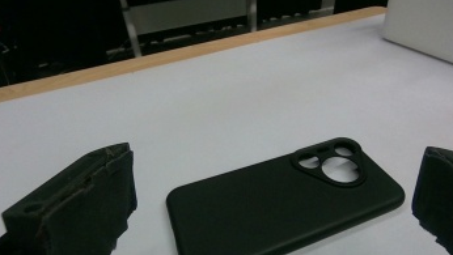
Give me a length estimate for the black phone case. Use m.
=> It measures roughly 0.161 m.
